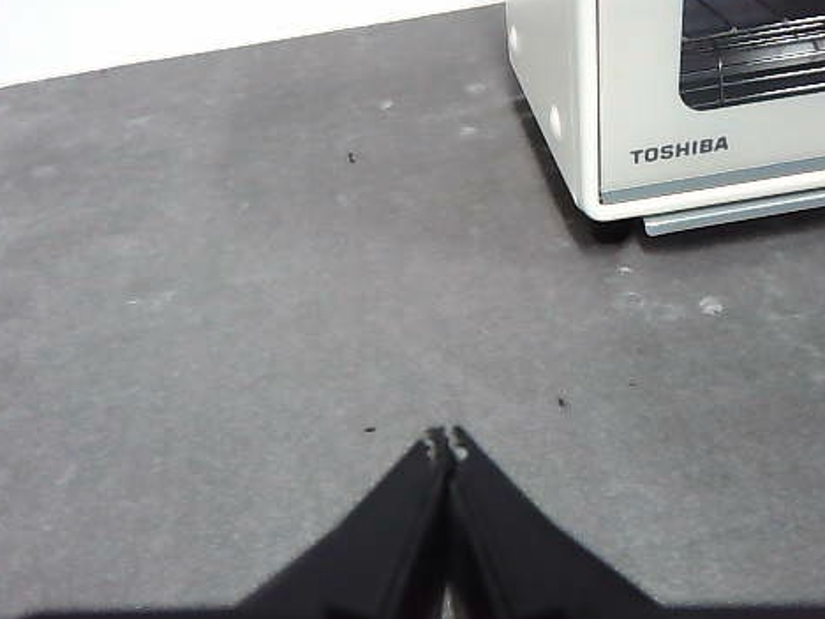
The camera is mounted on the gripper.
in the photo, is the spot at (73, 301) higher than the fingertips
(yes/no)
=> Yes
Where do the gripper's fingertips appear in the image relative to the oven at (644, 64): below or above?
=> Below
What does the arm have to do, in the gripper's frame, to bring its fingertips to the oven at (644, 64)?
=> 7.8 cm right, 4.4 cm up, 22.3 cm forward
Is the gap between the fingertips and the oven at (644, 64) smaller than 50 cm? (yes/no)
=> Yes
